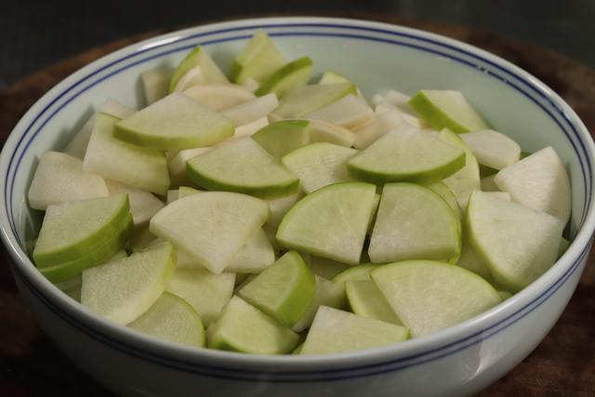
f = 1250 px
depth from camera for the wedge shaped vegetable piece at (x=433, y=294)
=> approx. 434mm
